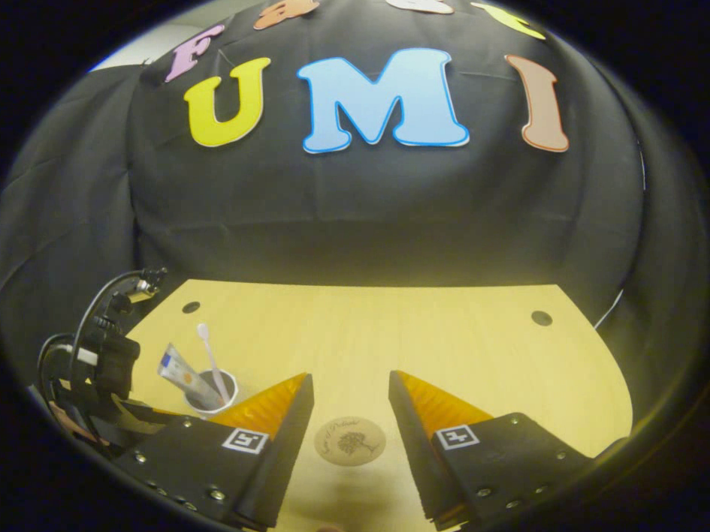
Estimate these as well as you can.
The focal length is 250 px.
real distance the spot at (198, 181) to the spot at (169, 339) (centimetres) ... 50.6
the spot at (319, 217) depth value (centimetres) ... 56.9
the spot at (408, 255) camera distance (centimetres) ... 56.3
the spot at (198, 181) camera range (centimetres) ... 56.9
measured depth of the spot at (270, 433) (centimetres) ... 7.1
